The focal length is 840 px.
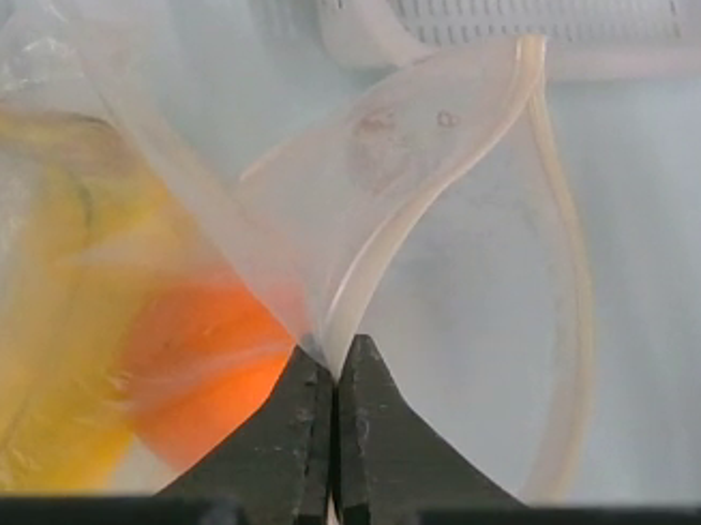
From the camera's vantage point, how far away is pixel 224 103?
395 millimetres

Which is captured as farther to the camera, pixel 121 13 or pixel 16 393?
pixel 121 13

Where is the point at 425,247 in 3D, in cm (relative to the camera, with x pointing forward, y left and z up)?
(44.7, -4.0, 0.8)

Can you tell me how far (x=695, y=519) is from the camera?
34 mm

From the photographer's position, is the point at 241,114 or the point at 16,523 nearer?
the point at 16,523

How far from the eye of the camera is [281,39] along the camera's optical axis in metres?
0.413

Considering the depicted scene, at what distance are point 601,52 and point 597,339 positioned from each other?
18.0cm

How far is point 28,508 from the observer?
0.035 meters

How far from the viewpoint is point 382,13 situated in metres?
0.319

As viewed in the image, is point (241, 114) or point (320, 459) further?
point (241, 114)

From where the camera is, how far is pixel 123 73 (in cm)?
37.3

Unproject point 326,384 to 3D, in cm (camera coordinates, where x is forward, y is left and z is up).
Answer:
(11.9, 0.3, -1.7)

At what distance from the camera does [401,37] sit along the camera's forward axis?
32.2cm

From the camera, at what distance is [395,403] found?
0.359 feet

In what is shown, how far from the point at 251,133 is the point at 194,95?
0.032m

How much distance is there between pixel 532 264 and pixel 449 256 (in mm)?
56

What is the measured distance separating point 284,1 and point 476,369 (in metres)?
0.216

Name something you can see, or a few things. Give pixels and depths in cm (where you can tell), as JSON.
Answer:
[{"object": "banana", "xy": [28, 356], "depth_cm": 31.8}, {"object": "zip-top bag", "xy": [393, 153]}]
